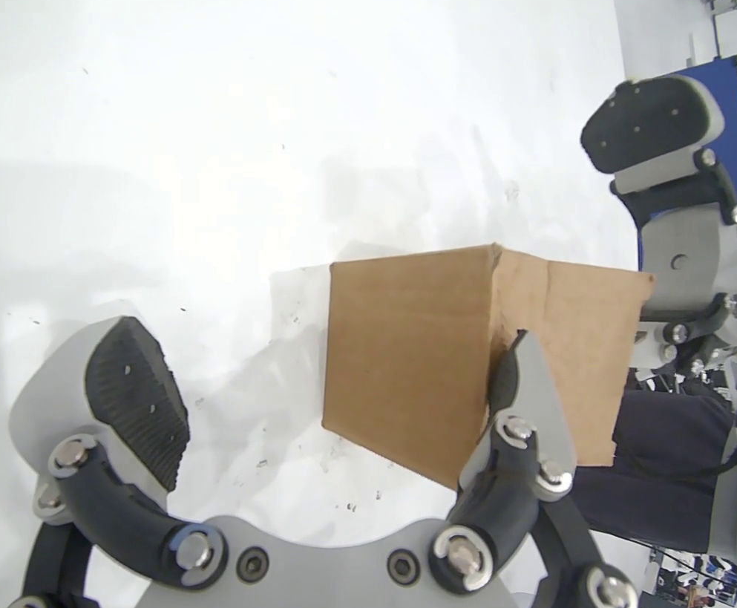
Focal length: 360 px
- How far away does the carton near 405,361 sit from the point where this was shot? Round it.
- 13cm
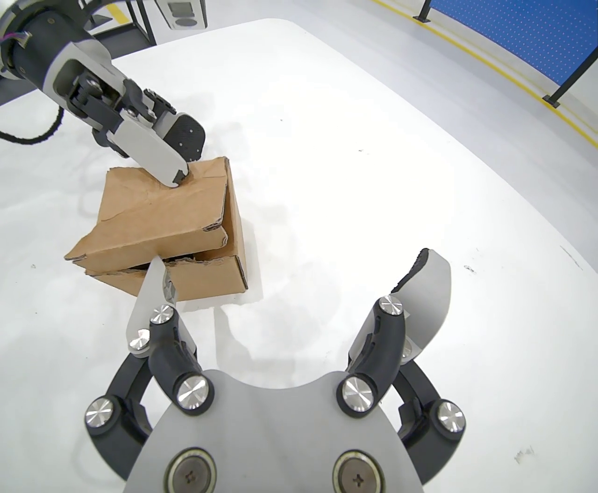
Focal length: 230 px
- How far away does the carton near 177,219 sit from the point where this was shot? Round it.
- 13cm
